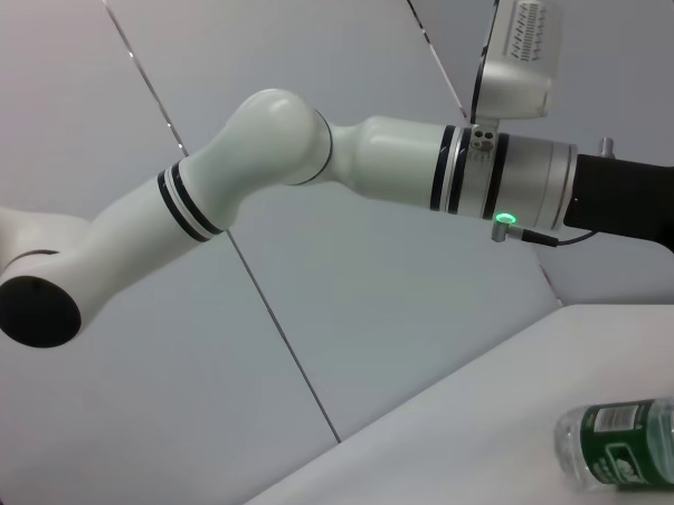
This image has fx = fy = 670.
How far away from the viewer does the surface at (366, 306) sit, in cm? 95.5
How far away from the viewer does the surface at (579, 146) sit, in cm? 84.5
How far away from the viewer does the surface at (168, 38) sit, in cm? 90.8
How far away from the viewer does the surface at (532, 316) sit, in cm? 101.6
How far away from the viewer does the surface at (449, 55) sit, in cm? 98.8
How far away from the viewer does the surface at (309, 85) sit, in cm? 95.5
